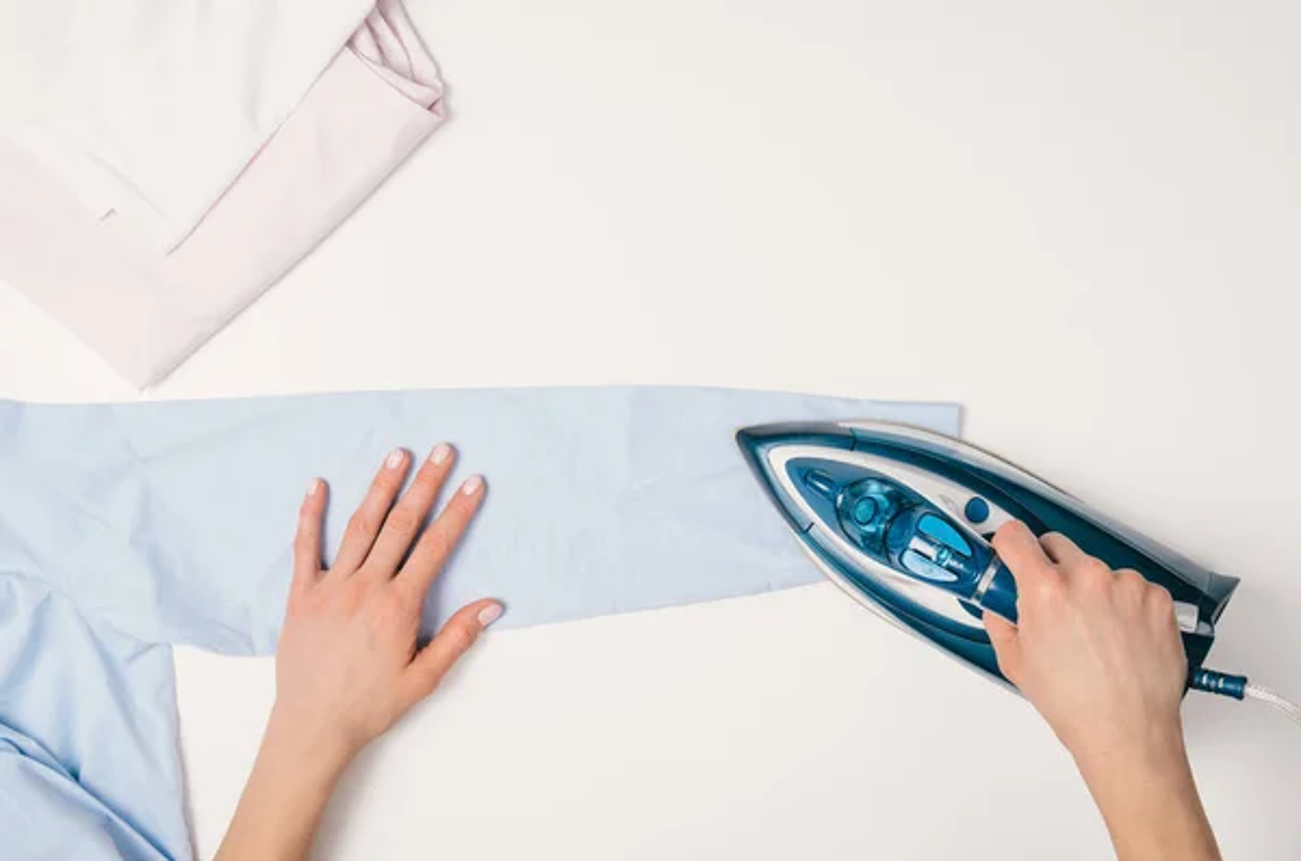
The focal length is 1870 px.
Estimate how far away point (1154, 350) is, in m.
1.100
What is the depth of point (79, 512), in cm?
107.6
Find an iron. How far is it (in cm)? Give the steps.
Pixel: (946, 530)
Opposite edges: (742, 452), (1219, 612)
Size in the image = sqrt((1219 - 742)**2 + (612 - 452)**2) = 503 px
True size ~ 27.5 cm
Distance from the camera = focal length * true size / size in the image = 1870 * 27.5 / 503 = 102.2 cm
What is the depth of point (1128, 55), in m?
1.106
